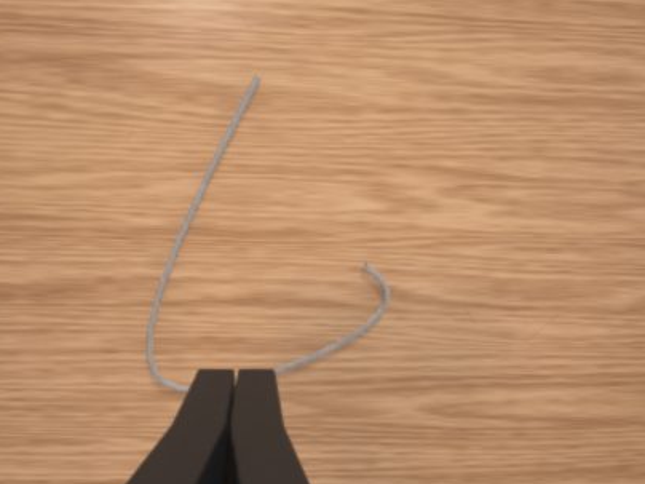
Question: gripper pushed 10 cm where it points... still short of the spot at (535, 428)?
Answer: yep

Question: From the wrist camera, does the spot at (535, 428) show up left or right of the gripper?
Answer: Going by the photo, right.

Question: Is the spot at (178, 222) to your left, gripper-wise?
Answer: yep

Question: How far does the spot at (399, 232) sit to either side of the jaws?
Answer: Maybe 7.0 cm to the right.

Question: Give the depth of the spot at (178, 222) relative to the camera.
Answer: The camera is 27.5 cm from the spot at (178, 222).

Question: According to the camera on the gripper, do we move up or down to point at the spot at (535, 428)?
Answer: Direction: down.

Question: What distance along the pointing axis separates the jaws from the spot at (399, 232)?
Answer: The spot at (399, 232) is 15.8 cm ahead.

